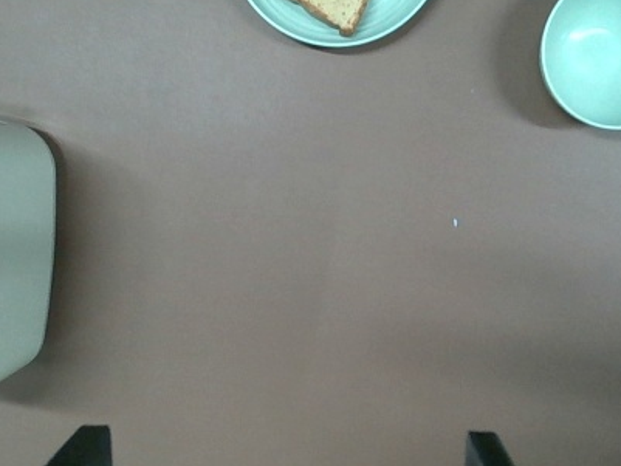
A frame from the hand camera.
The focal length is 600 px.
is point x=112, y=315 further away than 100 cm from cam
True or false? false
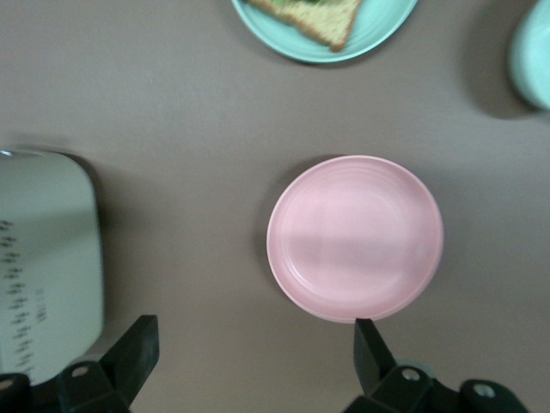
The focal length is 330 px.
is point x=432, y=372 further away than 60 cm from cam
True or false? false
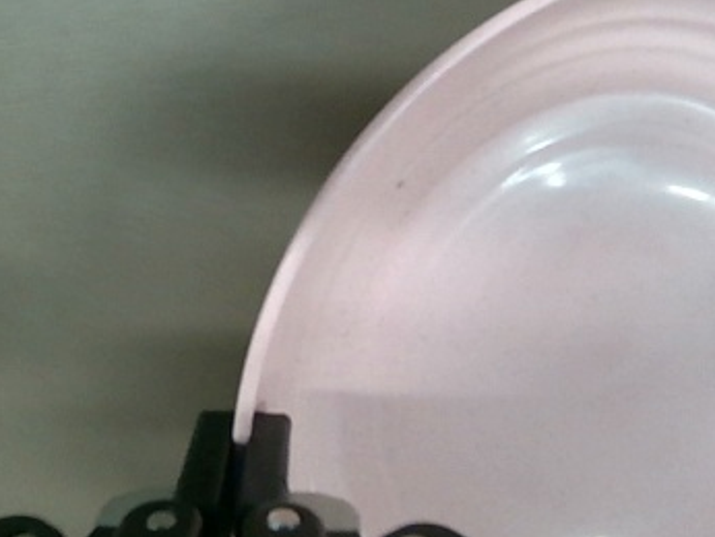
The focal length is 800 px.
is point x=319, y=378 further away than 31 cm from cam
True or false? false
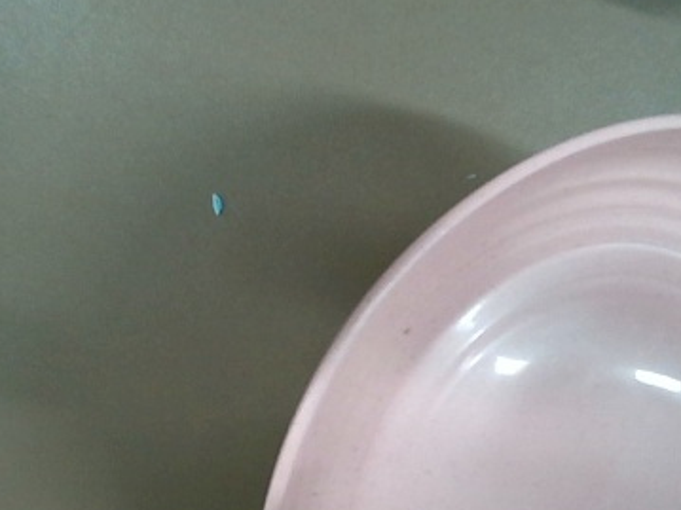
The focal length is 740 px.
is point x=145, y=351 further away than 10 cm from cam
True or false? true
